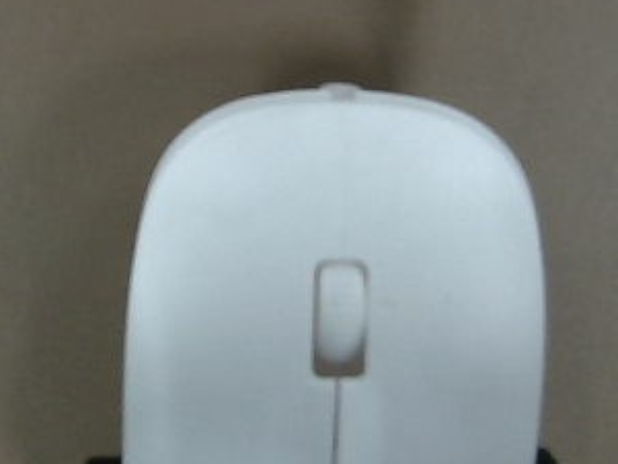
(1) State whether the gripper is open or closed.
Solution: I can't tell, because too little of the gripper is visible at the bottom edge of the photo.
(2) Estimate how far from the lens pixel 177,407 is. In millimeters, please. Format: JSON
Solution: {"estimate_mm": 135}
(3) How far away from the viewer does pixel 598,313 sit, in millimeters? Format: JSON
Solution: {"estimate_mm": 170}
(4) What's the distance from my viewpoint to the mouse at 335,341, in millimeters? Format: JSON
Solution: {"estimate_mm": 135}
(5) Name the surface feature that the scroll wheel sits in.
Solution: A slot in the mouse's top
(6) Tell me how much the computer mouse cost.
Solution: The photo can't show what the mouse cost, so I can't tell.
